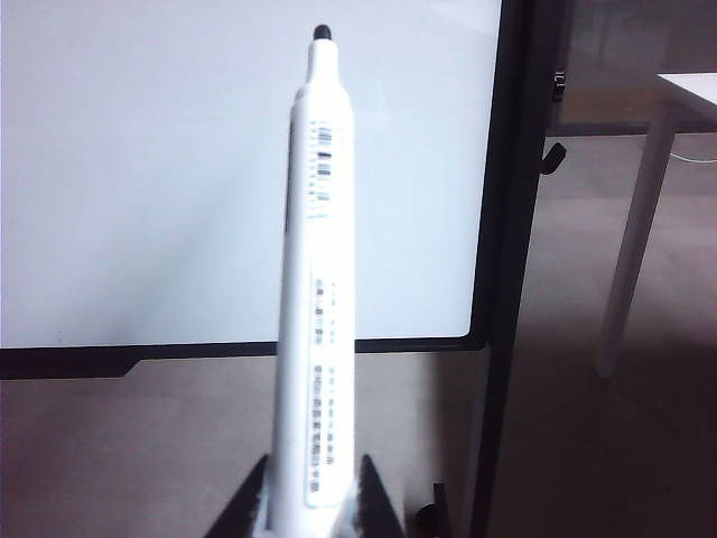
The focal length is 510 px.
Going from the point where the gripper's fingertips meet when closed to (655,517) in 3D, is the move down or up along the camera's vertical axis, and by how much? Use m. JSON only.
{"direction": "down", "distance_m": 0.457}

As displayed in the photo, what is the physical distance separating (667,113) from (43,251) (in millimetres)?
1096

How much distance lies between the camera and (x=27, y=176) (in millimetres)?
384

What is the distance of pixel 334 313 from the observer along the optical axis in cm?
9.1

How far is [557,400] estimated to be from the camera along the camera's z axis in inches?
50.97

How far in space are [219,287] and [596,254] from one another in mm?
1769

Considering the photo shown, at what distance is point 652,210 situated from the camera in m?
1.147

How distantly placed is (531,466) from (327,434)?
1187 mm

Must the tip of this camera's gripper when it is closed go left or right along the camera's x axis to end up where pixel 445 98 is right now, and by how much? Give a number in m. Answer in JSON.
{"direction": "right", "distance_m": 0.065}

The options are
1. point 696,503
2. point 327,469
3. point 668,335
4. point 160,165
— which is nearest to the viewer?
point 327,469

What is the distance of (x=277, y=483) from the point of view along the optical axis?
0.082m

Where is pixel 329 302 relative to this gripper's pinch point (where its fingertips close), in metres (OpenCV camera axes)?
(0.003, -0.031, -0.004)

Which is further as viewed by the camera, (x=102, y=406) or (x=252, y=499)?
(x=102, y=406)

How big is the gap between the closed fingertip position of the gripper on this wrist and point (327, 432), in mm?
15

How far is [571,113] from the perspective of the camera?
119.79 inches

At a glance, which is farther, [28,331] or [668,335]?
[668,335]

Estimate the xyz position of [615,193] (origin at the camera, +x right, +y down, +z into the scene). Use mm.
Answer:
(1159, -343, 2368)

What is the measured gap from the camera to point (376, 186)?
39.1 centimetres

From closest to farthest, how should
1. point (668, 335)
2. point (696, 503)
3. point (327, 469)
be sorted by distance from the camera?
point (327, 469) < point (696, 503) < point (668, 335)

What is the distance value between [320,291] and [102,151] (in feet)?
1.144

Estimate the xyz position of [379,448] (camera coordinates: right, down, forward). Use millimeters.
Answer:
(34, 426, 1197)

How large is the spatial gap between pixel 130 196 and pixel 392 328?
243 millimetres

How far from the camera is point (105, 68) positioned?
344 millimetres

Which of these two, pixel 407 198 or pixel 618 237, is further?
pixel 618 237

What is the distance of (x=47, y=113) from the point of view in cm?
36.0

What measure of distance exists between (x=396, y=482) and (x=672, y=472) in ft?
1.947

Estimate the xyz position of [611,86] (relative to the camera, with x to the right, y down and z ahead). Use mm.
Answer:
(1428, -1047, 2971)
